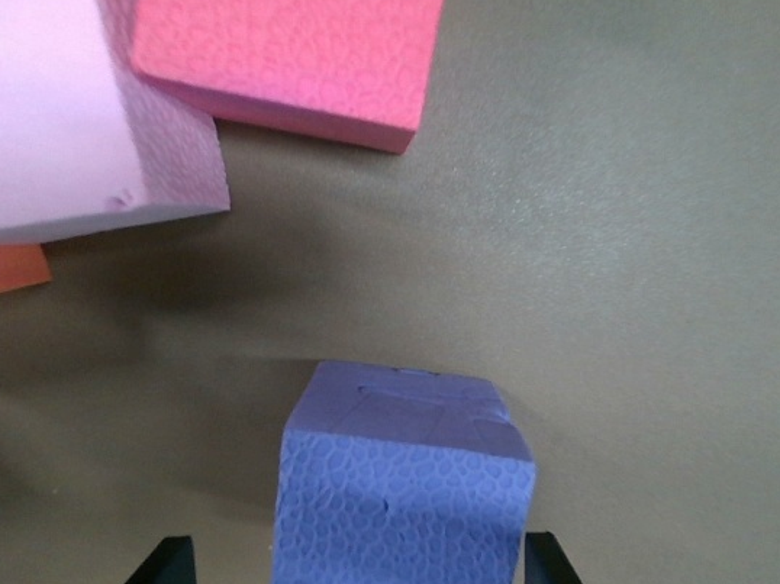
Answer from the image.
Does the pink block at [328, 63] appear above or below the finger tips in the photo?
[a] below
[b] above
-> [b] above
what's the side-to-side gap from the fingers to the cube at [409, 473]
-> right by 0.013m
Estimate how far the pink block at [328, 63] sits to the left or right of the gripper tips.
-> left by 0.003m
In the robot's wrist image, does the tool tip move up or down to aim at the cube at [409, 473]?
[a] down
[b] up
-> [b] up
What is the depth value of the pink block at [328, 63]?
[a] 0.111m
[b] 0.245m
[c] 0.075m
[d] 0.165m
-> [a] 0.111m
